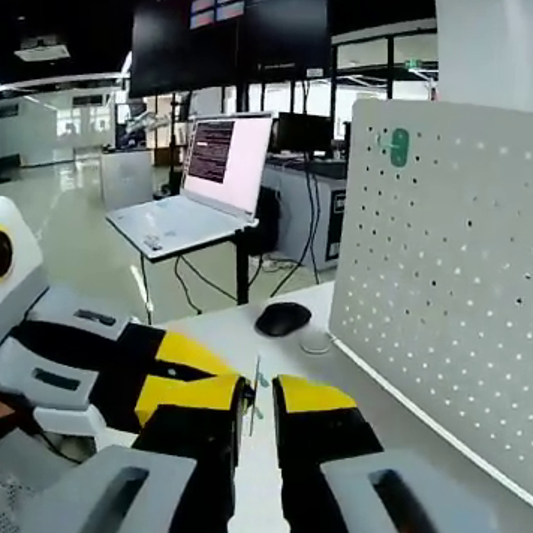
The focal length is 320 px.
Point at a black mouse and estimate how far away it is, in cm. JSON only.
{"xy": [280, 319], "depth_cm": 52.0}
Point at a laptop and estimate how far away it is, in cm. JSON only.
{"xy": [216, 202], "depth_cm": 79.0}
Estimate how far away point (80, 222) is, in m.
3.482
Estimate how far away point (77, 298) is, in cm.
15.8
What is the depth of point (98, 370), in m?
0.121
